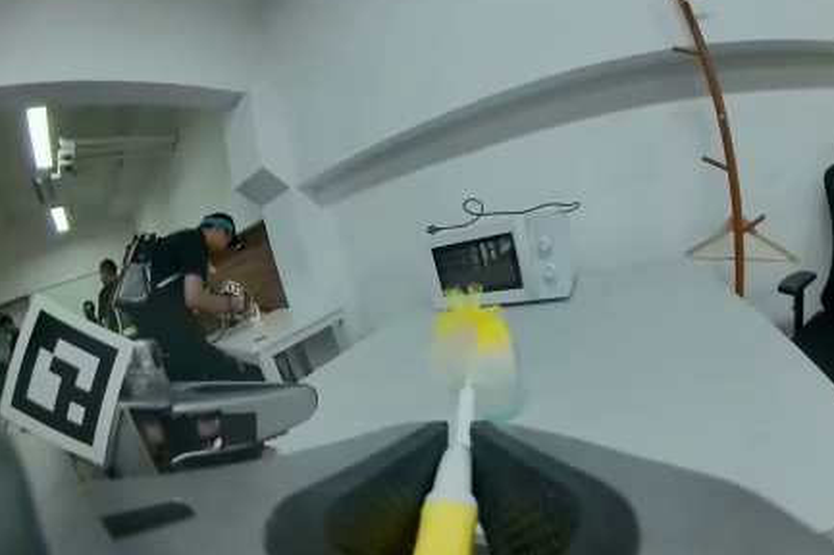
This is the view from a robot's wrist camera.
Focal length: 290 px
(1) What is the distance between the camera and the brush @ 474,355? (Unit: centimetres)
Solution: Around 16.9cm.
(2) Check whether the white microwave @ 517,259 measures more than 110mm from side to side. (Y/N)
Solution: Y.
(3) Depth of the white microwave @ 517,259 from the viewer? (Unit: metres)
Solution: Around 0.773m.
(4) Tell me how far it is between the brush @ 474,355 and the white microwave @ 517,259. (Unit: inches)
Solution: Around 24.8in.
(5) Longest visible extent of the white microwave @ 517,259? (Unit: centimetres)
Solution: Around 40.3cm.
